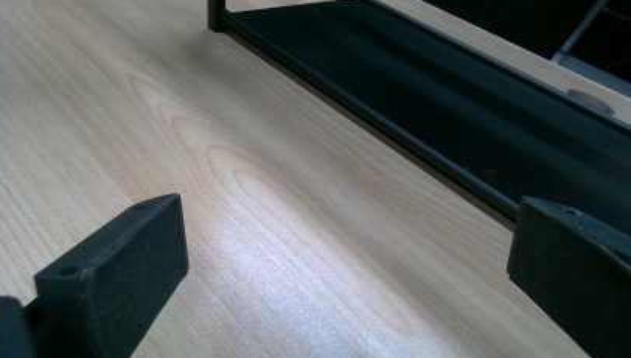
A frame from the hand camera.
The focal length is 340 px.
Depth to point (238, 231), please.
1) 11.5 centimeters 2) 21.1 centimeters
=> 2)
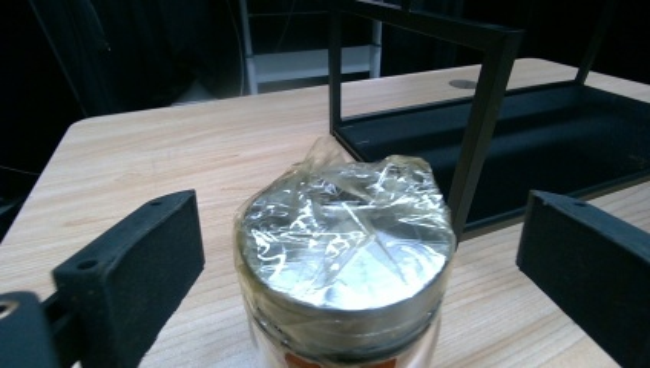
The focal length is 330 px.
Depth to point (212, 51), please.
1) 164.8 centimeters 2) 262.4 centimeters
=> 1)
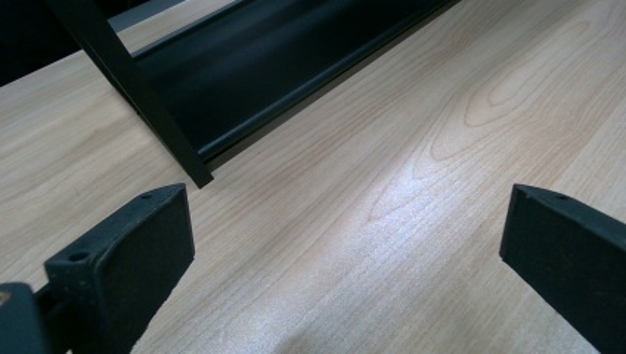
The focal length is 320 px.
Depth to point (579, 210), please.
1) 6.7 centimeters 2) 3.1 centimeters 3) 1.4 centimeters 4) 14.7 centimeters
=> 1)
